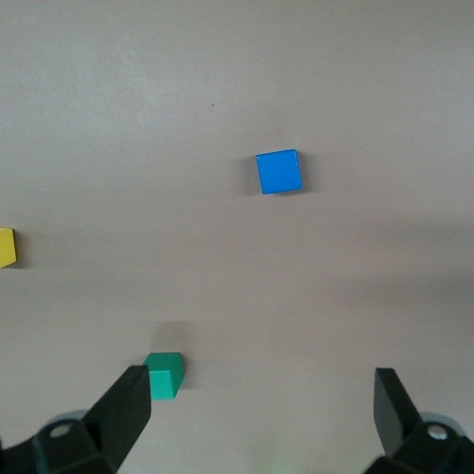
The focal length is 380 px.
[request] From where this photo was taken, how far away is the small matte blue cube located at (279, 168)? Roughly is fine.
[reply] Approximately 47 centimeters.
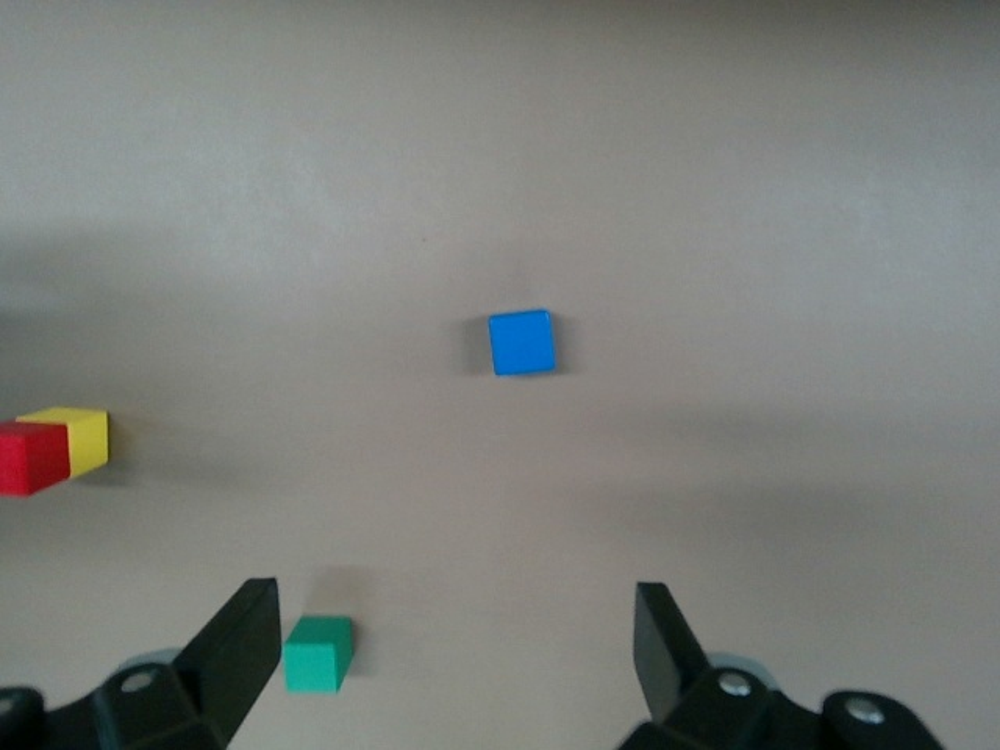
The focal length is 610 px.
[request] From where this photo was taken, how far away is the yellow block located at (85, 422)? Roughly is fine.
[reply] Approximately 53 centimeters.
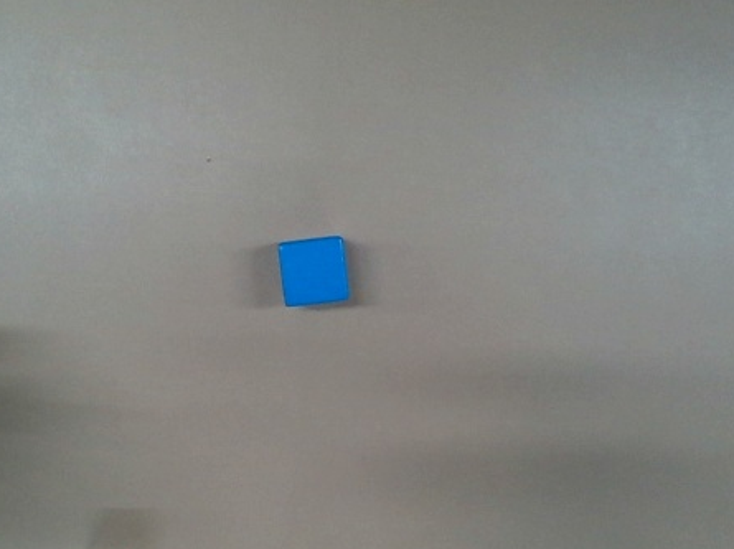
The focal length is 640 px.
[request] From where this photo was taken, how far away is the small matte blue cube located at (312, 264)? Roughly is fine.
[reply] Approximately 49 centimeters.
